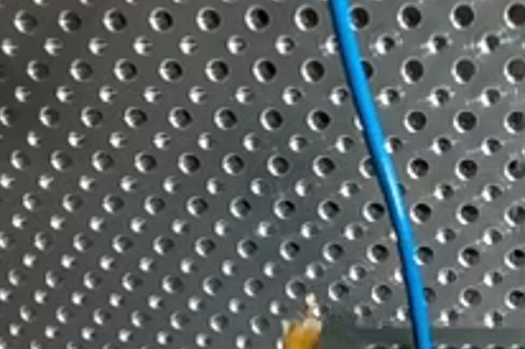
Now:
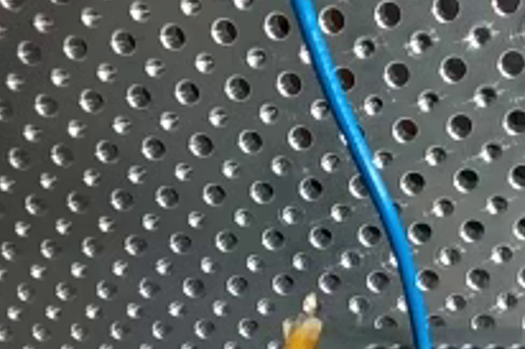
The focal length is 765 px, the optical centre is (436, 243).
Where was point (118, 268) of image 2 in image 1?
[105, 262]
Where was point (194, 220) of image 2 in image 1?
[177, 226]
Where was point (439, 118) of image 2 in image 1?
[400, 158]
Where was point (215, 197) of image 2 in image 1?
[198, 208]
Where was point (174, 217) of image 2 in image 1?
[159, 222]
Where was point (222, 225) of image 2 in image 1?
[203, 232]
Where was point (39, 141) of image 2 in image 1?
[41, 146]
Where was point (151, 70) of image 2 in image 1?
[149, 94]
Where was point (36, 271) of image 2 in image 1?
[29, 259]
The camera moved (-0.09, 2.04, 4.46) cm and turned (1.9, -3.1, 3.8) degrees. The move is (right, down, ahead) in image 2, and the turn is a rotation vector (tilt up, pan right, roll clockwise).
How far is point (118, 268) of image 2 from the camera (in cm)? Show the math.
Same point in image 1: (105, 262)
Lens distortion: small
Corrected for the turn = (105, 262) rotated by (-1.9, 3.1, -3.8) degrees = (155, 307)
Shift in y = 307 − 268 = 39 px
Pixels from centre = 307 − 243 = 64 px
Depth = (focal length × move down − pixels from centre × move ahead) / shift = (765 × 2.04 − 64 × 4.46) / 39 = (1560.6 − 285.44) / 39 = 1275.16 / 39 = 32.7 cm
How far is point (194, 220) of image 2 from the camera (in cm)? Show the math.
Same point in image 1: (177, 226)
Lens distortion: small
Corrected for the turn = (177, 226) rotated by (-1.9, 3.1, -3.8) degrees = (223, 267)
Shift in y = 267 − 220 = 47 px
Pixels from centre = 267 − 243 = 24 px
Depth = (focal length × move down − pixels from centre × move ahead) / shift = (765 × 2.04 − 24 × 4.46) / 47 = (1560.6 − 107.04) / 47 = 1453.56 / 47 = 30.9 cm
